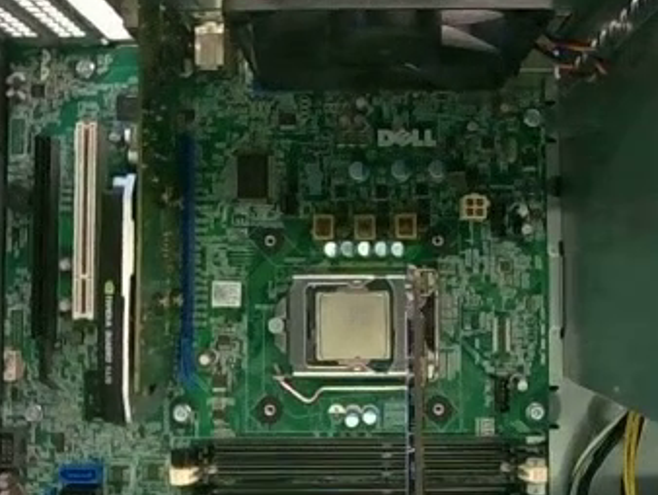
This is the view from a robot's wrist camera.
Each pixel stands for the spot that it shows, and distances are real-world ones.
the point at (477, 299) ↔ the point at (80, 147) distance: 7.3 in
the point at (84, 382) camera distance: 13.6 in
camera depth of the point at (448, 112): 13.7 in
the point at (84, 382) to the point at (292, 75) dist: 6.7 in
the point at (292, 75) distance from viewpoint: 10.8 in
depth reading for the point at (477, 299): 13.5 in
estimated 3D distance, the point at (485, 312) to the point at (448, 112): 3.6 in
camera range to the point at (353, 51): 10.1 in
